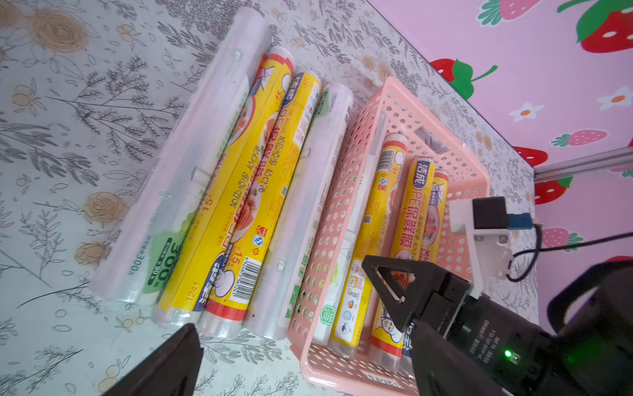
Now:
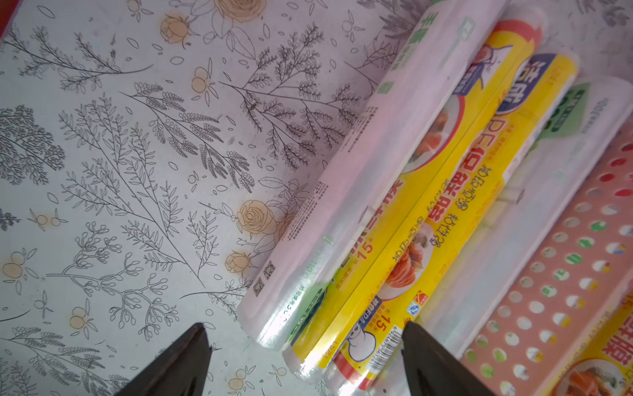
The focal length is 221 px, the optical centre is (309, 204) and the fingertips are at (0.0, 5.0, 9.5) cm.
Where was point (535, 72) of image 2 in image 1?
[296, 82]
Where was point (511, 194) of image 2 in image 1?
[305, 152]
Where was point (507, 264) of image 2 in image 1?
[313, 195]
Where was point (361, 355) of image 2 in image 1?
[224, 290]
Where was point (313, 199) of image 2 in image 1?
[150, 171]
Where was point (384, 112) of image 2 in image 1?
[196, 105]
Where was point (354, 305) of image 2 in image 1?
[206, 246]
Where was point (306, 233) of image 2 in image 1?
[146, 195]
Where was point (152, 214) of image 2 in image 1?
out of view
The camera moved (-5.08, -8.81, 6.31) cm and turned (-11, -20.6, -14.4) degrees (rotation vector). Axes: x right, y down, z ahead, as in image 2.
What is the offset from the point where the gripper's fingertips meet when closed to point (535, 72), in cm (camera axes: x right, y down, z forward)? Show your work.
In image 1: (296, 82)
Lens distortion: small
Without the rotation = (296, 82) rotated by (11, 20.6, 14.4) degrees = (426, 18)
Shift in x = 426 - 535 = -109 px
Pixels from centre = 426 - 309 = 117 px
Depth = (focal length * move right - pixels from centre * move ahead) / shift = (221 * (-5.08) - 117 * 6.31) / (-109) = (-1122.68 - 738.27) / (-109) = -1860.95 / (-109) = 17.1 cm
Right of the camera ≈ 17.5 cm
Down from the camera ≈ -9.6 cm
Offset = (right, down, depth) - fingertips = (17.5, -9.6, 17.1) - (0.0, 5.0, 9.5) = (17.5, -14.6, 7.6) cm
Between the fingers? no
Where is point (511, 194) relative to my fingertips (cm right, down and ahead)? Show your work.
In image 1: (305, 152)
Lens distortion: small
Without the rotation = (305, 152) rotated by (11, 20.6, 14.4) degrees = (411, 110)
Shift in x = 411 - 511 = -100 px
Pixels from centre = 411 - 309 = 102 px
Depth = (focal length * move right - pixels from centre * move ahead) / shift = (221 * (-5.08) - 102 * 6.31) / (-100) = (-1122.68 - 643.62) / (-100) = -1766.3 / (-100) = 17.7 cm
Right of the camera = (x - centre x) * depth / focal length = (511 - 309) * 17.7 / 221 = 16.2 cm
Down from the camera = (y - centre y) * depth / focal length = (194 - 204) * 17.7 / 221 = -0.8 cm
Offset = (right, down, depth) - fingertips = (16.2, -0.8, 17.7) - (0.0, 5.0, 9.5) = (16.2, -5.8, 8.2) cm
Between the fingers? no
